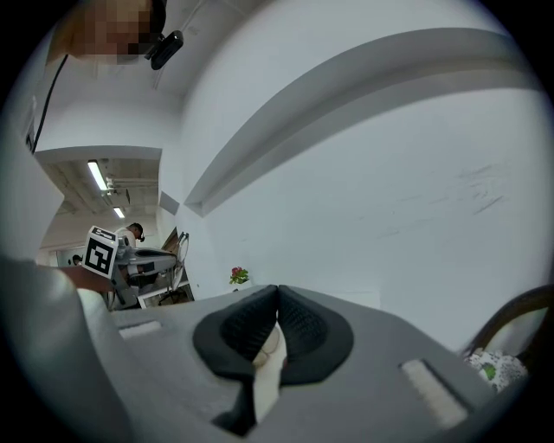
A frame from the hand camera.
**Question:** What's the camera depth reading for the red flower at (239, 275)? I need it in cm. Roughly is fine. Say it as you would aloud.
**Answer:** Sixty-eight centimetres

